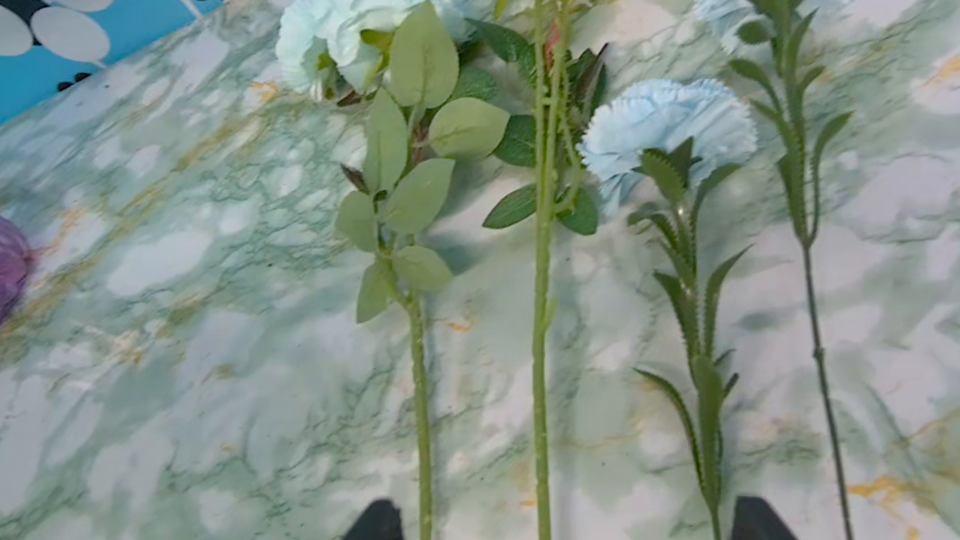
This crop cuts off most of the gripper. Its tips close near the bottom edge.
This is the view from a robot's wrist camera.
Moving forward 0.12 meters along where it's aimed, does the hand stay short of the blue bloom located at x=663, y=112? (yes/no)
Yes.
Estimate the left/right move needed to align the gripper with the blue bloom located at x=663, y=112.
Just about 0.041 meters right.
